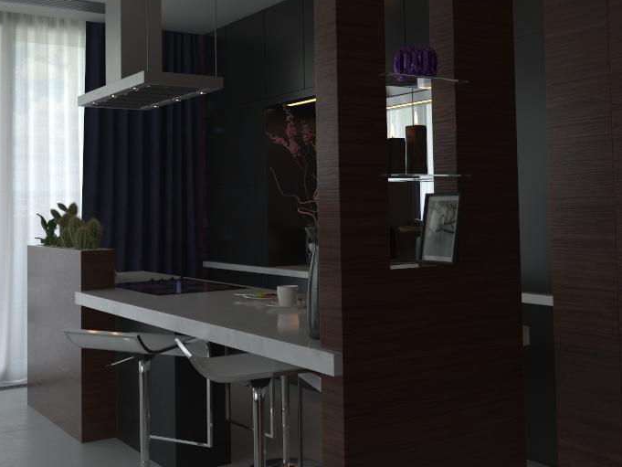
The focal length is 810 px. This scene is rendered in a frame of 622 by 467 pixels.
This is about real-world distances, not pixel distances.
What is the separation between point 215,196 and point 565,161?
134 inches

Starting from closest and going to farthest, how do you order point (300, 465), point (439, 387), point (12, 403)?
point (439, 387), point (300, 465), point (12, 403)

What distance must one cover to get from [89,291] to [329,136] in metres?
2.26

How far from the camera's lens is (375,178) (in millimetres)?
2313

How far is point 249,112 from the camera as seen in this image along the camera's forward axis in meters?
5.71

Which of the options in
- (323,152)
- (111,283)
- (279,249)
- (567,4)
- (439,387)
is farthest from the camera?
(279,249)

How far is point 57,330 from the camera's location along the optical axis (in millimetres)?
4479

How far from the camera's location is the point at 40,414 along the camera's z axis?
475 cm

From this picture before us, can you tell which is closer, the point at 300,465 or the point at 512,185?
the point at 512,185

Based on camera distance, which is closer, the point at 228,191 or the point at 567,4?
the point at 567,4

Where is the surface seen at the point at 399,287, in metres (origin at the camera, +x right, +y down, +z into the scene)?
(0.26, 0.16, 2.37)

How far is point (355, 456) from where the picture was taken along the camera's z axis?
2.29m

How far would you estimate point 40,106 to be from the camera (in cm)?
568

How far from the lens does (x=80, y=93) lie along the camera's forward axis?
19.3 feet

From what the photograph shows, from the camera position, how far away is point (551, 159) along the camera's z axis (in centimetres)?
334

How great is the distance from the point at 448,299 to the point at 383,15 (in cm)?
87

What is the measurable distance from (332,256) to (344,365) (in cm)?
30

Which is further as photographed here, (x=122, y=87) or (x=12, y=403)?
(x=12, y=403)

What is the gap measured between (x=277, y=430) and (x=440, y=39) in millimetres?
2498

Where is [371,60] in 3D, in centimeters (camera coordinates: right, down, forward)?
(17, -50, 230)

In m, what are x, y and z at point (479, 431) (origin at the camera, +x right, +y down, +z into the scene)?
(0.52, 0.61, 2.55)

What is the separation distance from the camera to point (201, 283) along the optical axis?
4.37m

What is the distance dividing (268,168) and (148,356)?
2476 millimetres
